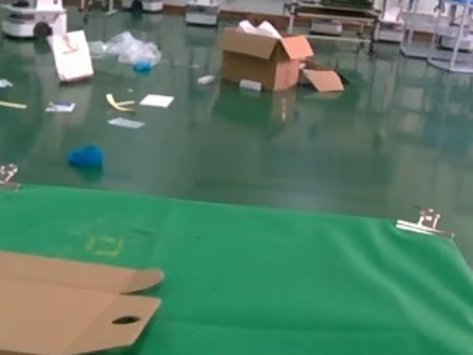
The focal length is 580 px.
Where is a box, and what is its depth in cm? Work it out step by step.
Pixel: (266, 59)
Opposite edges: (221, 56), (299, 65)
Apparent span = √((299 − 221)² + (65 − 56)²) = 79 px
Physical span ≈ 59.9 cm
Depth = focal length × physical span / apparent span = 580 × 59.9 / 79 = 439.8 cm
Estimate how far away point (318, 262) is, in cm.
67.5
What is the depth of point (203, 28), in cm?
643.3
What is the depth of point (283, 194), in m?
2.753
